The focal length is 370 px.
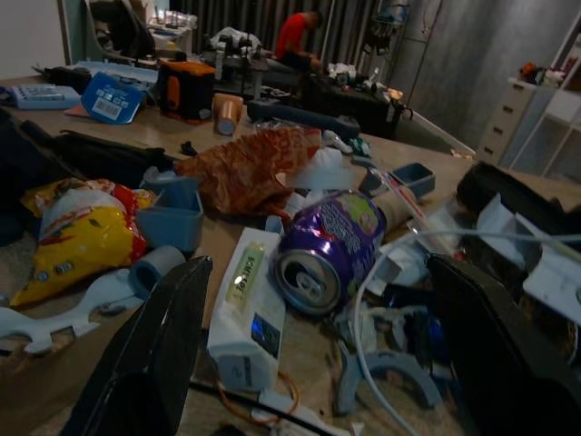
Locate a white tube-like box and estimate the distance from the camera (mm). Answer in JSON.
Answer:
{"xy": [245, 304], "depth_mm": 242}

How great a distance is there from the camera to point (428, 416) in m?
0.219

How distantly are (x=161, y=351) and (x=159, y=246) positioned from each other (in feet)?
0.715

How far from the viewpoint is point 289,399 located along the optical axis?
0.209m

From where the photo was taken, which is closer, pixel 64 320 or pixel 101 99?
pixel 64 320

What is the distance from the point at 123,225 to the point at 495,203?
29.5cm

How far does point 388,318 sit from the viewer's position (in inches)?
10.60

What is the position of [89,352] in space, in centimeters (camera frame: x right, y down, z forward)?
(-10.7, 7.4, 20.4)

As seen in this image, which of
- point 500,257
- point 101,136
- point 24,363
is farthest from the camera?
point 101,136

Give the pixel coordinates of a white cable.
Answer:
[358,327]

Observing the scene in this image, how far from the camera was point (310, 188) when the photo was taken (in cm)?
40.4

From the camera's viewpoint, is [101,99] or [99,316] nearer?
[99,316]

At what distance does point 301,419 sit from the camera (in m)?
0.198

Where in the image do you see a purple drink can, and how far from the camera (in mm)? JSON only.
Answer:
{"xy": [330, 246], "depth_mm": 259}

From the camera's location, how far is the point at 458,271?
0.090 metres

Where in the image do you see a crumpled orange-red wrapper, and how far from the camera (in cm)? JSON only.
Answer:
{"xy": [245, 168], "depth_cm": 37.3}

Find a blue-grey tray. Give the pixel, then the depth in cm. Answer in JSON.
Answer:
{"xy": [172, 219], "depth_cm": 28.4}

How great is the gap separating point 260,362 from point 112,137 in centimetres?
42.6

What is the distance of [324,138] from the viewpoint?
0.650m

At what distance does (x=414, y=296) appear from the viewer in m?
0.290

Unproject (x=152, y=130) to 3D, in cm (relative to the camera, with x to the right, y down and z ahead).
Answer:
(-20.5, -13.0, 56.7)
